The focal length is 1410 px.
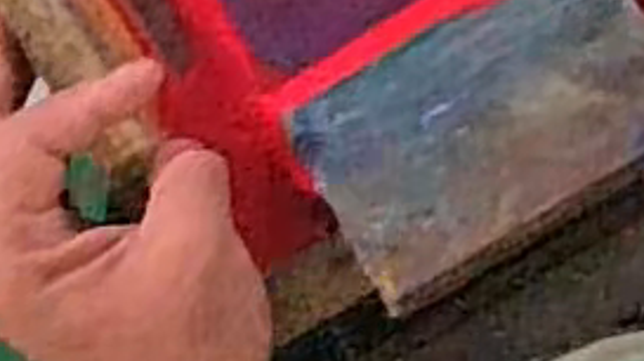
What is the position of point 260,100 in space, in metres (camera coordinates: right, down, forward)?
(-0.023, -0.030, 0.526)

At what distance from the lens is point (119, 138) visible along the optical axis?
0.472 meters

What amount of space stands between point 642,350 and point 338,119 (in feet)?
0.426

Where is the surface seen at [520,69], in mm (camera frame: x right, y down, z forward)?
(68, -38, 482)

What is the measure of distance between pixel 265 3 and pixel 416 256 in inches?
4.87

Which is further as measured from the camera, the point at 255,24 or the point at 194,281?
the point at 255,24

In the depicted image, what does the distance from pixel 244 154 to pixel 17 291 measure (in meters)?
0.114

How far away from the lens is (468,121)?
0.477m

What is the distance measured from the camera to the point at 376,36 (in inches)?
20.76

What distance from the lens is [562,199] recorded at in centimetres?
45.0

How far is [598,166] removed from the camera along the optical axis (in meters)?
0.450

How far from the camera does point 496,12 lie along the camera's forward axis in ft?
1.629

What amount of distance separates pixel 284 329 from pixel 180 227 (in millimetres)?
69

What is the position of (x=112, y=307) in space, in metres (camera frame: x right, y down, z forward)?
(-0.066, 0.040, 0.442)

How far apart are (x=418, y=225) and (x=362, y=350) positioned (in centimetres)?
7.4

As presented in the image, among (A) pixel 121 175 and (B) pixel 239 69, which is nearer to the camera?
(A) pixel 121 175

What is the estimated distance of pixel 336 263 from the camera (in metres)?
0.495

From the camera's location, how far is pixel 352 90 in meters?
0.501

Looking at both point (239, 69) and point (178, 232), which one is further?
point (239, 69)

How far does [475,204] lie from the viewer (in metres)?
0.459

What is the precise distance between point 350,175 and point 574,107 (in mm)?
78
